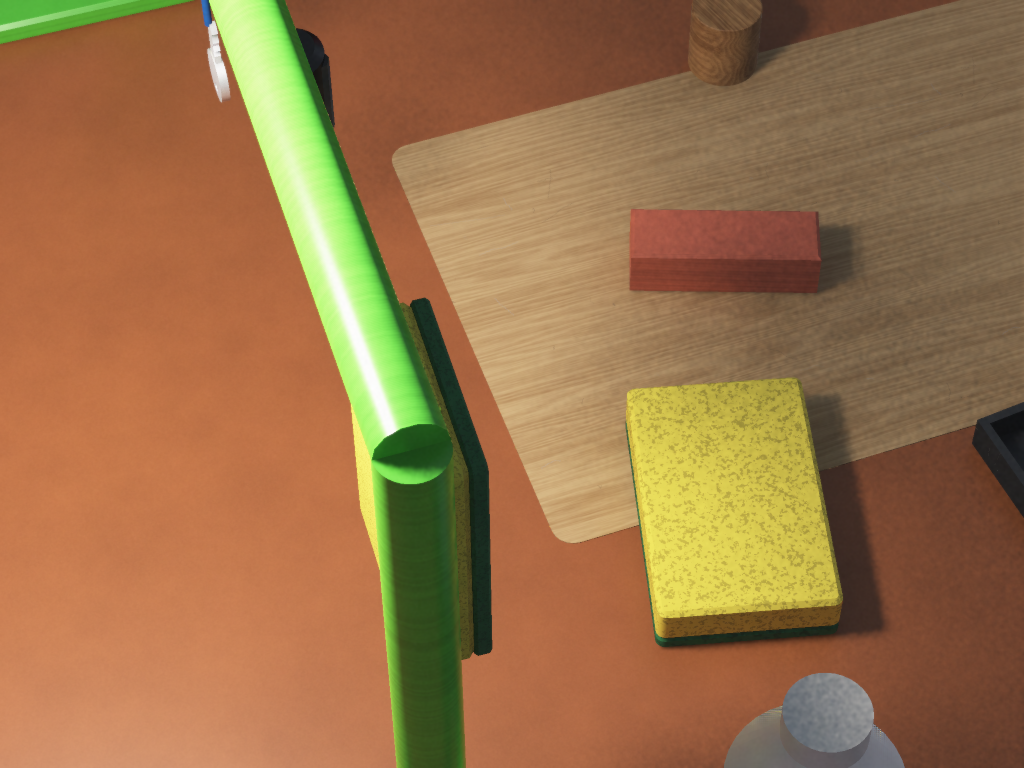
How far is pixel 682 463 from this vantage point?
106.5 centimetres

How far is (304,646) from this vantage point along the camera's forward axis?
1042 mm

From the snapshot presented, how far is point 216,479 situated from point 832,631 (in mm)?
267

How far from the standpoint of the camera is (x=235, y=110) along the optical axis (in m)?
1.223

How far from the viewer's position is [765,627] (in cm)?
103.4

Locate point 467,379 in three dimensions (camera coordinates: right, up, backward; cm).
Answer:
(-1.9, 0.2, -112.4)

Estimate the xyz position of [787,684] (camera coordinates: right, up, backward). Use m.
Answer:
(0.110, -0.120, -1.030)

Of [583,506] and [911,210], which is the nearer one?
[583,506]

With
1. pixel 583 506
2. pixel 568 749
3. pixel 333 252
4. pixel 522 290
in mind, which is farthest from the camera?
pixel 522 290

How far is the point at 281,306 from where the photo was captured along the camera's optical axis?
3.772 ft

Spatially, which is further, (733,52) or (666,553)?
(733,52)

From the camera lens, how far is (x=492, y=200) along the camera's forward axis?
1186mm

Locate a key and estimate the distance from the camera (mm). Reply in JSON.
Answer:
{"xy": [217, 65], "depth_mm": 1000}

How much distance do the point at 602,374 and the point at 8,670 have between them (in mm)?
284

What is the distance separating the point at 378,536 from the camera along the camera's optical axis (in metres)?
0.767

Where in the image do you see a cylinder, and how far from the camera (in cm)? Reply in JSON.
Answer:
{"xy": [724, 40], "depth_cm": 120.5}

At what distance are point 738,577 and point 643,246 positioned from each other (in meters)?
0.176

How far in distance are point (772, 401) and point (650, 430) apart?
0.177 feet

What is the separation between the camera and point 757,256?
113.2cm
